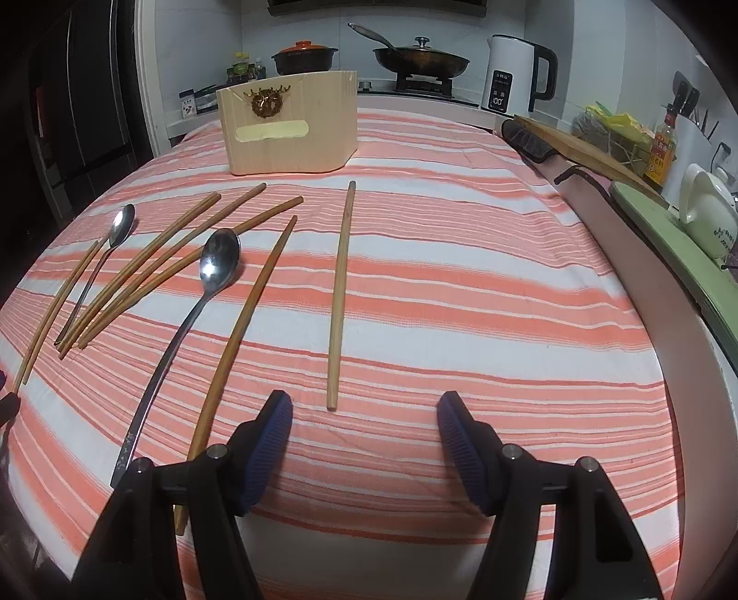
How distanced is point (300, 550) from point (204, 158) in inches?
21.80

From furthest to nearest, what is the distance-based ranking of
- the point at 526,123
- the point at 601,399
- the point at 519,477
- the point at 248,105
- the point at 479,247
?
the point at 526,123 > the point at 248,105 > the point at 479,247 > the point at 601,399 > the point at 519,477

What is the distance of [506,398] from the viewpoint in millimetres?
121

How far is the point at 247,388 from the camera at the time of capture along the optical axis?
4.94 inches

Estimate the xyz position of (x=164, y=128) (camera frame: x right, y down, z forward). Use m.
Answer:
(-0.679, -0.649, 0.618)

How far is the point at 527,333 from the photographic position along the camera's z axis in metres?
0.15

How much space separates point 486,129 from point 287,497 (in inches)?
31.38

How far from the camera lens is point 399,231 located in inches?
8.27

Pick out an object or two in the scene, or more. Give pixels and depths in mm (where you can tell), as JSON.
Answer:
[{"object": "kettle", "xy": [512, 74]}, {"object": "cutting board", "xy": [586, 148]}, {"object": "spoon", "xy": [209, 291], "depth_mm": 167}, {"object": "pale wooden utensil box", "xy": [291, 134], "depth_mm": 264}, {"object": "darker chopstick", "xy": [245, 319], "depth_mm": 150}, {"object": "pale chopstick", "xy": [340, 286], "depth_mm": 170}]

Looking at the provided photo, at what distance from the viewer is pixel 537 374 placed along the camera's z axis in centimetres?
12.9

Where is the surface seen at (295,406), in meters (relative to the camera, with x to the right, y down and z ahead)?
(-0.031, 0.039, 0.121)

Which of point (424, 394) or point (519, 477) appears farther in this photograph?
point (424, 394)

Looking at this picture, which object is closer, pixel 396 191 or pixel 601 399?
pixel 601 399

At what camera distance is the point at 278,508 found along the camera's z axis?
9.0 cm

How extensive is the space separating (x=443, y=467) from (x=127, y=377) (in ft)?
0.58

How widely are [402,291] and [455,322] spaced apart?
0.04 meters

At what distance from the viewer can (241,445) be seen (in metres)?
0.07

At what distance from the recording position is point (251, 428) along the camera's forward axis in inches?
3.28
